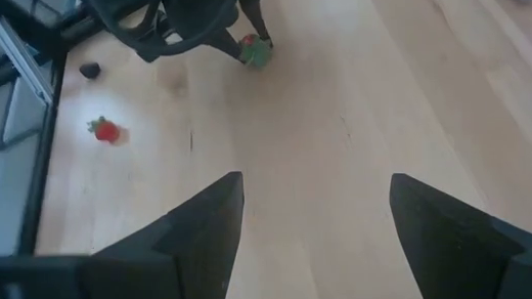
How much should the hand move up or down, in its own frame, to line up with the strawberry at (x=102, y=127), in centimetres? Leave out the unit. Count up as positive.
-7.8

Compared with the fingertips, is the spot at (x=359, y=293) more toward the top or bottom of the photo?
bottom

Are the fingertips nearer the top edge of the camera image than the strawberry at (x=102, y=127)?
no

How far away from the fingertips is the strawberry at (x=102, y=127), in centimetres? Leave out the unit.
39.3

